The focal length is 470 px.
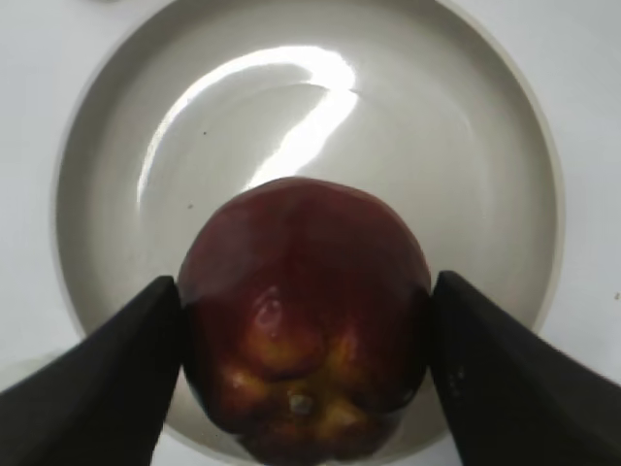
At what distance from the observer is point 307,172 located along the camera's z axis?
0.219 m

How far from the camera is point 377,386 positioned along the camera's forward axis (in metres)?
0.097

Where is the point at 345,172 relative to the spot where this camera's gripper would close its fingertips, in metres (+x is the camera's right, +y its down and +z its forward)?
(0.016, -0.045, 0.096)

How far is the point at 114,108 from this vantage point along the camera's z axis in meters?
0.222

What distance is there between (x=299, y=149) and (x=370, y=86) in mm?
43

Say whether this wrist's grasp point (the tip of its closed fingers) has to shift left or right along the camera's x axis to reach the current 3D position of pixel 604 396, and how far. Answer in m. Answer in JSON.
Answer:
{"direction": "right", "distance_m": 0.044}

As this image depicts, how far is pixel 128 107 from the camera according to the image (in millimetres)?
223

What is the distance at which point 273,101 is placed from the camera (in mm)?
222

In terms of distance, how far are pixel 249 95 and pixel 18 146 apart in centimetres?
11.7

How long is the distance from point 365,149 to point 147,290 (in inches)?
5.22

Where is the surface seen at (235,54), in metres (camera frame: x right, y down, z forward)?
(-0.036, -0.074, 0.221)

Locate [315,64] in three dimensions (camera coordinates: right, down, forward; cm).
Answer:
(0.1, -6.9, 21.8)

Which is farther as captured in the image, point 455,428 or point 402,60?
point 402,60

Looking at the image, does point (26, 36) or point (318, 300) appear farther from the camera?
point (26, 36)

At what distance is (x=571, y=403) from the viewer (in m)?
0.069

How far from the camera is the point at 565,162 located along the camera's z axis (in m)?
0.205

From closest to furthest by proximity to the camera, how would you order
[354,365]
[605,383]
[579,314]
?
[605,383] → [354,365] → [579,314]

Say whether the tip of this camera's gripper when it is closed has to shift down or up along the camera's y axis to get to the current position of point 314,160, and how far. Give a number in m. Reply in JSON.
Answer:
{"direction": "up", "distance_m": 0.051}

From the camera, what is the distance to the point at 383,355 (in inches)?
3.88

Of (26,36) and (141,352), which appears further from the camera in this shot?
(26,36)

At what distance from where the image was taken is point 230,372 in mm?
96

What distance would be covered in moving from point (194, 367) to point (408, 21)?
170mm

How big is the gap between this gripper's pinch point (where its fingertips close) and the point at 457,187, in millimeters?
118

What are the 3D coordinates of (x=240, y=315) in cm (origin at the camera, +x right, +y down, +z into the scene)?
(-1.5, 2.0, 9.8)

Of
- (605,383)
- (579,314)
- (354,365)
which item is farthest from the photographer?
(579,314)

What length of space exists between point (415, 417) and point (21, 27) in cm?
26.0

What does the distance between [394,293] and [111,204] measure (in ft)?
0.546
